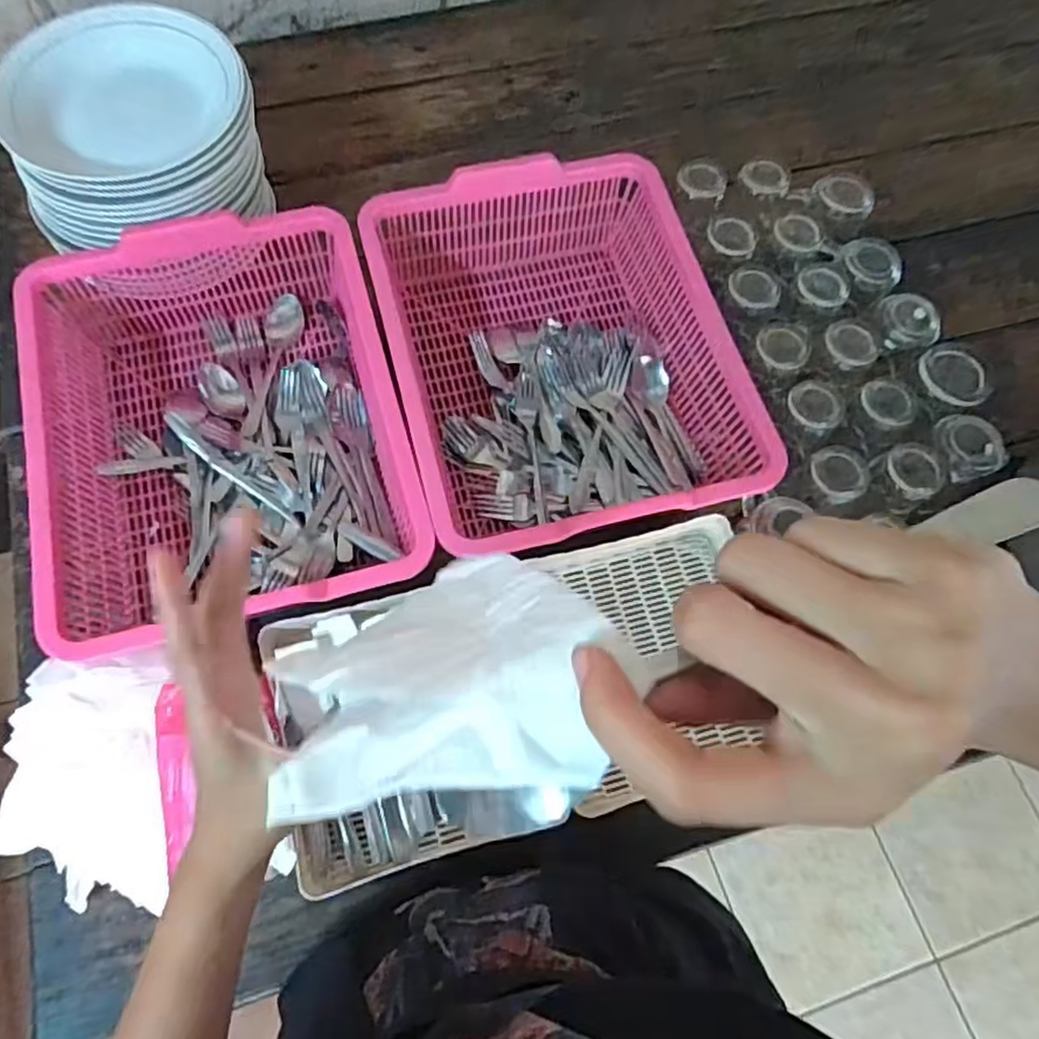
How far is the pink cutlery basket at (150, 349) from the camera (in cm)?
64.6
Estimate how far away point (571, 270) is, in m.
0.617
